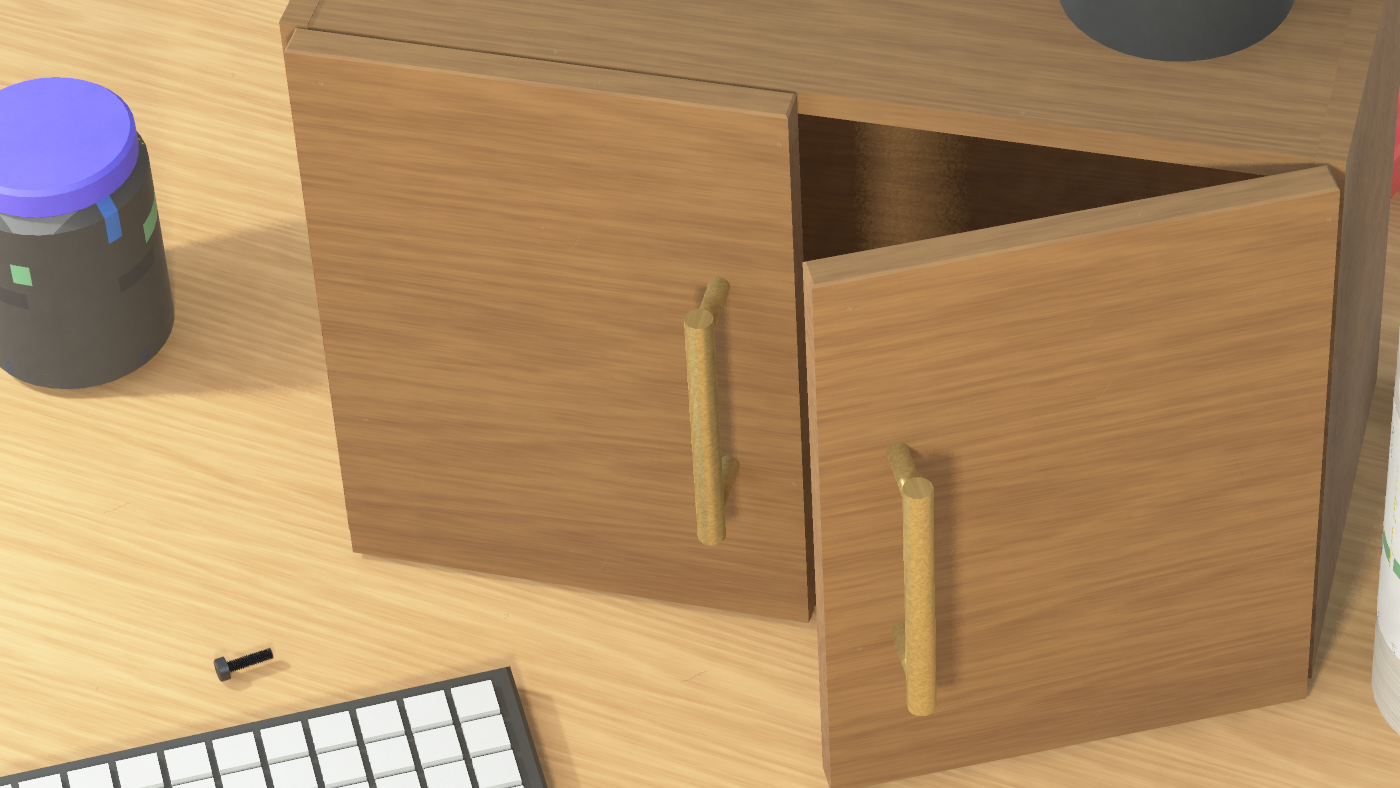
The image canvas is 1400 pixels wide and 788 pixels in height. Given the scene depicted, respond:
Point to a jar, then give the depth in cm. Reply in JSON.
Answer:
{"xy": [77, 238], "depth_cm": 193.6}

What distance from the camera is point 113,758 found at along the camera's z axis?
72.08 inches

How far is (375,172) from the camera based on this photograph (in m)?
1.767

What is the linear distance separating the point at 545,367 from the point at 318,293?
0.092 m

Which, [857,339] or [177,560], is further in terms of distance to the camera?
[177,560]

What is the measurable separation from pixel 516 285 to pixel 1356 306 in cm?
32.1

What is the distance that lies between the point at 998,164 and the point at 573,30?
0.268m

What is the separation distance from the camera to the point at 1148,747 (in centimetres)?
183.0

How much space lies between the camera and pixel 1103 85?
1.701 m

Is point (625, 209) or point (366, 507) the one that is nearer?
point (625, 209)

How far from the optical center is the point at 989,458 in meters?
1.709

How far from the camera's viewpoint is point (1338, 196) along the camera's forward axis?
165.8 centimetres

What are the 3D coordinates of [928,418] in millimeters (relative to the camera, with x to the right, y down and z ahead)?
(82, 9, 1688)

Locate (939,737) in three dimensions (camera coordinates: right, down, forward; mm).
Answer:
(92, 132, 1808)

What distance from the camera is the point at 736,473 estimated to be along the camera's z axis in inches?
71.82

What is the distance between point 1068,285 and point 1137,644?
7.71 inches

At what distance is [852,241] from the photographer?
1991 millimetres
